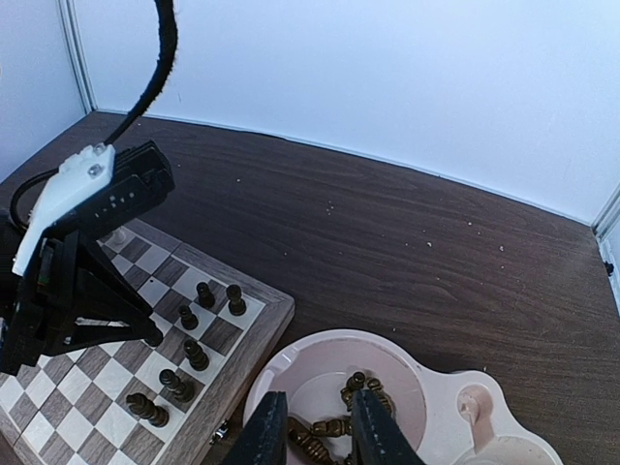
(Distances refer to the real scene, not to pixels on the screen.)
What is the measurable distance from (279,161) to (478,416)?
1.434 ft

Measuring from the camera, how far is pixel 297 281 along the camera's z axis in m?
0.354

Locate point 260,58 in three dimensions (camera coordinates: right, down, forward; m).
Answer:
(-0.092, -0.289, 0.499)

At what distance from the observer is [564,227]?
0.455 m

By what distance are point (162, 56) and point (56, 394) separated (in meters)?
0.295

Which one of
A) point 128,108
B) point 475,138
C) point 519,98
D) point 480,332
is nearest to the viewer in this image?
point 480,332

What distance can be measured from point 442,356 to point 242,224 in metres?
0.280

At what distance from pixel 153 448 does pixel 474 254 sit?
416 millimetres

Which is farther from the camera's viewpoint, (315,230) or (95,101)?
(95,101)

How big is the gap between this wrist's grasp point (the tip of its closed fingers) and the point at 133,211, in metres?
0.119

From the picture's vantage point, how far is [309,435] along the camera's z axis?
0.226 metres

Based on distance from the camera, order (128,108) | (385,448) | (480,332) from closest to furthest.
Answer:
(385,448) < (480,332) < (128,108)

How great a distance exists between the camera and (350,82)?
0.485 metres

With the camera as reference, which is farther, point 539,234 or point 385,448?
point 539,234

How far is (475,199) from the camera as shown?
1.583 feet

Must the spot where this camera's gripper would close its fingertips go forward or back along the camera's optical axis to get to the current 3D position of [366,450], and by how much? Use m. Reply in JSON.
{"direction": "back", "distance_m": 0.027}

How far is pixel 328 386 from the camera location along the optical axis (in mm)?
270

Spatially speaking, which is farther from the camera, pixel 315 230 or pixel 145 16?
pixel 145 16

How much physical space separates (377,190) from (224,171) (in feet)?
0.761

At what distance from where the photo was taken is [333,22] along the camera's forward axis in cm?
42.7

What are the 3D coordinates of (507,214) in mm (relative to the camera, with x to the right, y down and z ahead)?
(306, -25, 462)

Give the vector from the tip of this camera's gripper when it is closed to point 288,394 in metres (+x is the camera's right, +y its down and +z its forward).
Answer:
(-0.024, 0.083, 0.159)

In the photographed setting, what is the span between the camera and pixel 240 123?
596mm

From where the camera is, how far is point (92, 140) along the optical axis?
54.6cm

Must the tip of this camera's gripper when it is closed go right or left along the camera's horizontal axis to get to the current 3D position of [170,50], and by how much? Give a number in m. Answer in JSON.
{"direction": "left", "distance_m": 0.058}

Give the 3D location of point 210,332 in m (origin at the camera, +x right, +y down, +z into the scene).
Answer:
(-0.093, 0.092, 0.276)

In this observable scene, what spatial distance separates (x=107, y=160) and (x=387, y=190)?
40.2 centimetres
